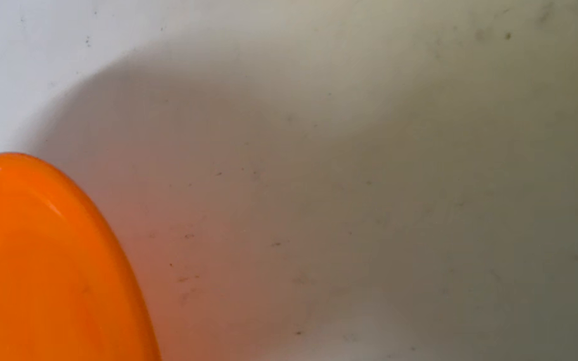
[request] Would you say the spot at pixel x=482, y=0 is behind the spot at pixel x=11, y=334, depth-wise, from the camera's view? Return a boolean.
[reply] True
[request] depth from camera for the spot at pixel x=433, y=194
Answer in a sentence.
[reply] Seen from the camera, the spot at pixel x=433, y=194 lies at a depth of 14.1 cm.
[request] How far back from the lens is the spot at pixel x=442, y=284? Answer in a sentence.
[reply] From where the picture was taken, the spot at pixel x=442, y=284 is about 13.6 cm away.
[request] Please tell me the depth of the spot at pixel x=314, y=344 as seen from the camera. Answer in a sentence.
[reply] In camera coordinates, the spot at pixel x=314, y=344 has a depth of 14.1 cm.
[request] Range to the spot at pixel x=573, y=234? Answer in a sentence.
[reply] The depth of the spot at pixel x=573, y=234 is 13.1 cm.
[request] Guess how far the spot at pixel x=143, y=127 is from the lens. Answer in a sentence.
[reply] From the viewpoint of this photo, the spot at pixel x=143, y=127 is 17.3 cm away.
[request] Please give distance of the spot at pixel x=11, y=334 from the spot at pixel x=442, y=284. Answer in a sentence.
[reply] The real-world distance between the spot at pixel x=11, y=334 and the spot at pixel x=442, y=284 is approximately 12.9 cm.
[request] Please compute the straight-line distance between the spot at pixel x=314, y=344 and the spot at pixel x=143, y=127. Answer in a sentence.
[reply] The direct distance between the spot at pixel x=314, y=344 and the spot at pixel x=143, y=127 works out to 10.2 cm.
